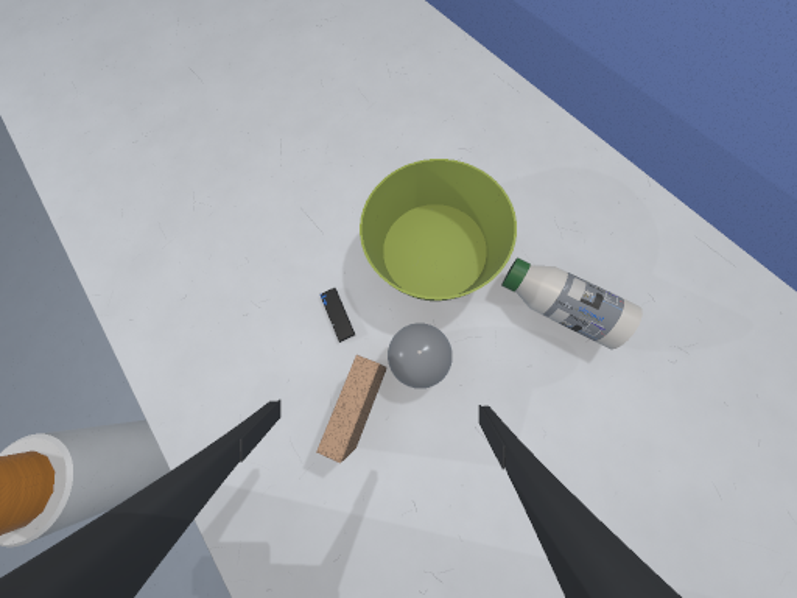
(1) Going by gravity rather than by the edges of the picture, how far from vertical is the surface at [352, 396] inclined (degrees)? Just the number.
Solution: 90
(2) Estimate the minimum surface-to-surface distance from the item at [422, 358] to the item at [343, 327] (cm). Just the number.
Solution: 4.3
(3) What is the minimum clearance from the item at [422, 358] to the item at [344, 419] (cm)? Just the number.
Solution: 0.4
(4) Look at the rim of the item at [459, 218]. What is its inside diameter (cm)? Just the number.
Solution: 13.3
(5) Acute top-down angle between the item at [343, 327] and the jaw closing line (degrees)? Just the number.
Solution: 64
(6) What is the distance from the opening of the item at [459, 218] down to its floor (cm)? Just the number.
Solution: 5.3
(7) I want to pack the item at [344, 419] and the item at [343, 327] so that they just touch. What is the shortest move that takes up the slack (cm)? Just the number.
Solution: 2.8
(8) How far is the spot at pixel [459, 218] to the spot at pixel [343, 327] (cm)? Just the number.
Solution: 16.8
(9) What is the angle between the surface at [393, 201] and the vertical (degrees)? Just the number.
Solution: 14
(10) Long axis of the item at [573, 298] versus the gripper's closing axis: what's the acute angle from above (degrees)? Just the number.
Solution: 29
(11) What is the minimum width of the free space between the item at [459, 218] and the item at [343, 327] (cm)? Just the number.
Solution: 5.2
